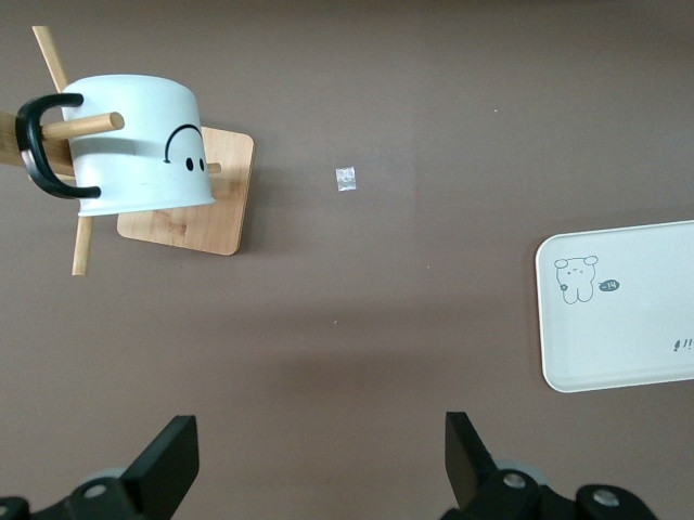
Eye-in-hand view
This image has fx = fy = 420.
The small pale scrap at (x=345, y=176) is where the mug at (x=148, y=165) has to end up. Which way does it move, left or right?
right
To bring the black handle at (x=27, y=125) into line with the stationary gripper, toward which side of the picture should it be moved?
right
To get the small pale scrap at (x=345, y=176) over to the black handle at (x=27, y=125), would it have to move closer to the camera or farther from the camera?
closer
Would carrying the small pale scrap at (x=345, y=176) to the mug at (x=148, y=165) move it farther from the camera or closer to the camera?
closer
